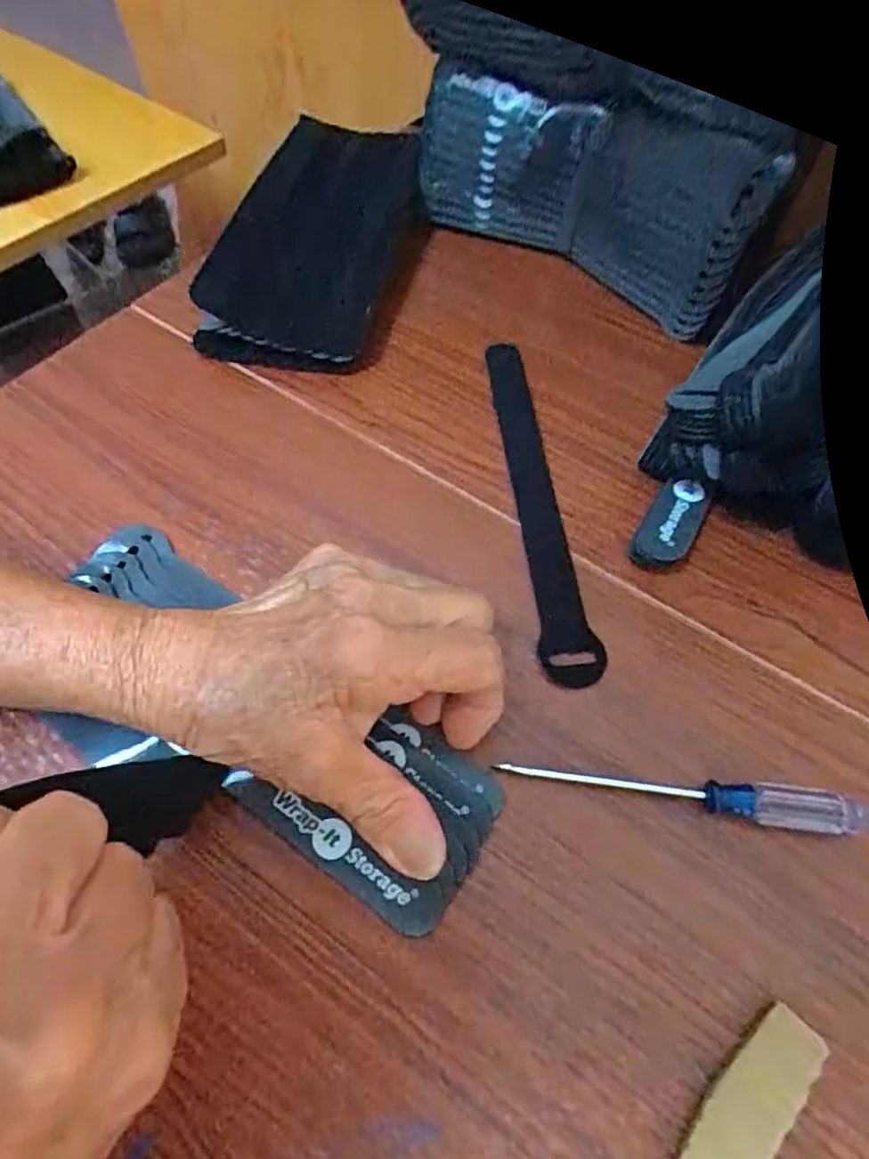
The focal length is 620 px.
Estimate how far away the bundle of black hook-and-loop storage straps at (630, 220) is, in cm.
34.3
